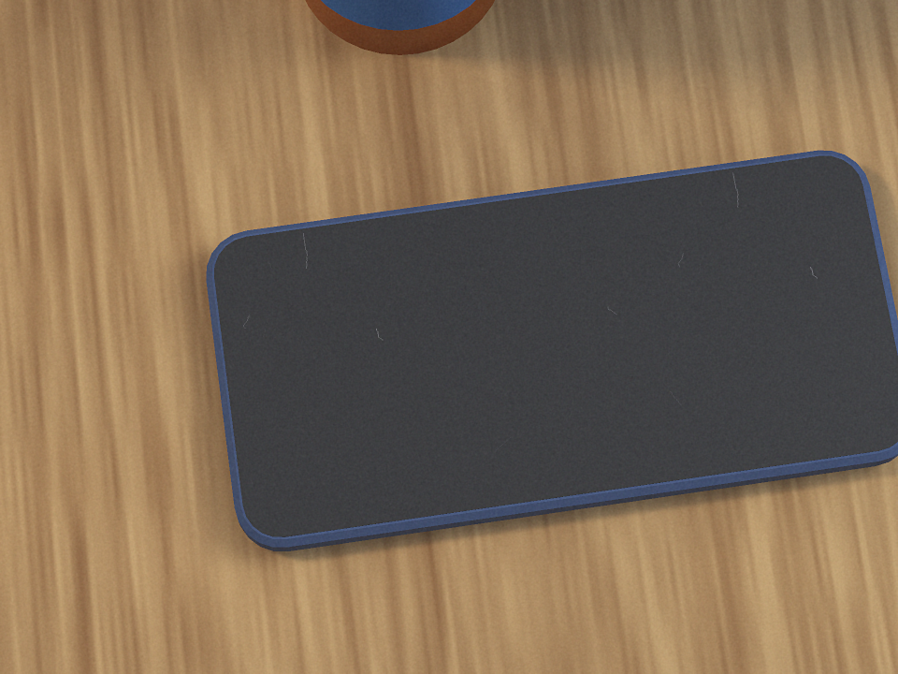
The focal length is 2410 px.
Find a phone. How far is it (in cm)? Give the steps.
Position in the image: (554, 350)
Opposite edges: (534, 190), (579, 509)
Size in the image = sqrt((579 - 534)^2 + (509 - 190)^2) = 322 px
Physical size ≈ 7.5 cm
Depth = focal length * physical size / size in the image = 2410 * 7.5 / 322 = 56.1 cm
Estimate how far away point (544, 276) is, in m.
0.550
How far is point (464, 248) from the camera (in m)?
0.552
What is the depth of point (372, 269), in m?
0.550
